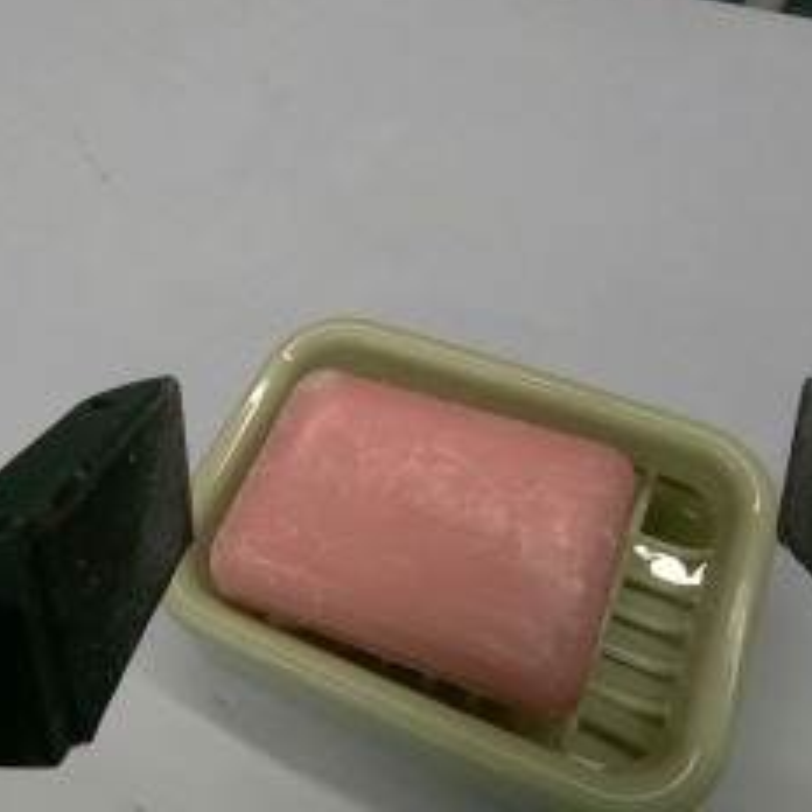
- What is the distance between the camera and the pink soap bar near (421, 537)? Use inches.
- About 5.8 in
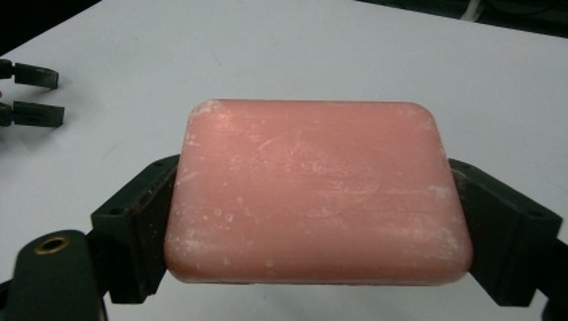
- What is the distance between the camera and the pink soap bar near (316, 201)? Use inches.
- About 2.8 in
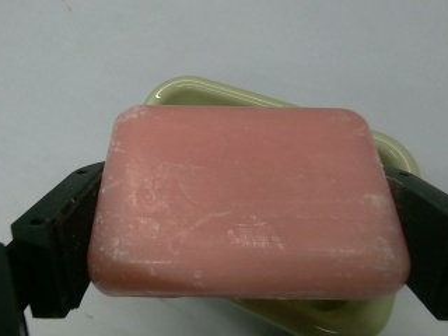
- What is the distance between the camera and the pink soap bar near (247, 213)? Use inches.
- About 2.7 in
